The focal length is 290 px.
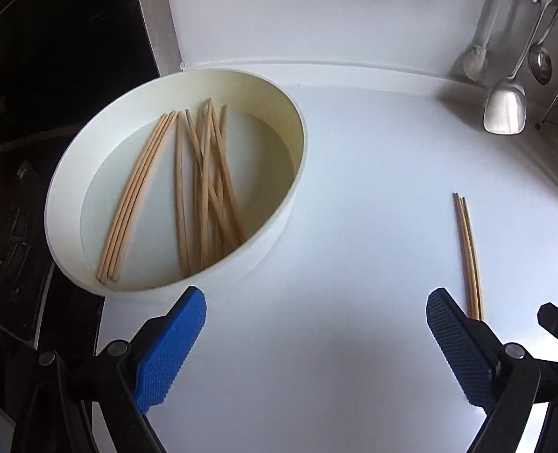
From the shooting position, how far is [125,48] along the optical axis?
29.2 cm

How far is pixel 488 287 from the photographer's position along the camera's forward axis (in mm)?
239

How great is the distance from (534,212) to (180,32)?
585 mm

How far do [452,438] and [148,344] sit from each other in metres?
0.263

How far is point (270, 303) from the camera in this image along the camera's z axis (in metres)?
0.253

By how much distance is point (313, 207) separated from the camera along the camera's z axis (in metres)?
0.302

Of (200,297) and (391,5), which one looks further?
(391,5)

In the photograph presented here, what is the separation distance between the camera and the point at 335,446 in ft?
0.604

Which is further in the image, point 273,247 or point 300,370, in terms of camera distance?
point 273,247

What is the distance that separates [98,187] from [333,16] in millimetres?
386

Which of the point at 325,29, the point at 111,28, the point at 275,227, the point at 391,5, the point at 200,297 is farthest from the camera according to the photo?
the point at 325,29

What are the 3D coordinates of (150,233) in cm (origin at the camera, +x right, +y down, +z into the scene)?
(-12.9, 0.8, 26.8)

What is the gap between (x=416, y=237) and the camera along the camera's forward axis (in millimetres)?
276

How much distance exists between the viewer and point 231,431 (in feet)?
0.642

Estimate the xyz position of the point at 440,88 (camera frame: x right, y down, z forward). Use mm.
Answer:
(262, -229, 380)

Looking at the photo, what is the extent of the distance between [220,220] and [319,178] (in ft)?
0.414

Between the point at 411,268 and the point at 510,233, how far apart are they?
15.3 cm

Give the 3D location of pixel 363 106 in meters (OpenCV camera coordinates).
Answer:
(0.123, -0.178, 0.386)

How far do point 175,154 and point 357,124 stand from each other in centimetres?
24.2

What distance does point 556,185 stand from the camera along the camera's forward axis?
0.975ft

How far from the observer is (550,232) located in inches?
10.23

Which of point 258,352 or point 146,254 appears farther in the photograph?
point 146,254

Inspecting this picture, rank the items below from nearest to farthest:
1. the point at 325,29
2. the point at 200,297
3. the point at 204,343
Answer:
the point at 200,297 < the point at 204,343 < the point at 325,29
